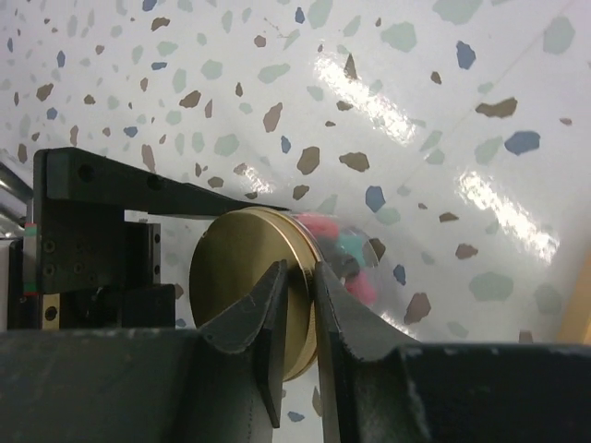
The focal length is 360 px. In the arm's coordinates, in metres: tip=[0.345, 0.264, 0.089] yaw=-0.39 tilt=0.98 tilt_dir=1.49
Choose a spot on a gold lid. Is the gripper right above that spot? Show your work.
Gold lid: pixel (249, 239)
Spot straight below the gripper: (299, 270)
Offset right in the picture ≈ -0.027 m
Offset up in the picture ≈ 0.013 m
Picture right, in the arm's axes = (cos(yaw), sin(yaw)) = (cos(-0.39), sin(-0.39)) = (0.925, -0.380)
Picture up, in the arm's axes = (-sin(yaw), cos(yaw)) = (0.380, 0.925)
Move = offset right * picture right + offset up * picture up = -0.027 * (0.925, -0.380) + 0.013 * (0.380, 0.925) = (-0.020, 0.022) m
Goal = tip + move = (0.345, 0.264) + (-0.020, 0.022) = (0.325, 0.286) m
Length of the move = sqrt((-0.020)^2 + 0.022^2) = 0.030 m
Lined up (within 0.02 m)? 0.030 >= 0.02, so no
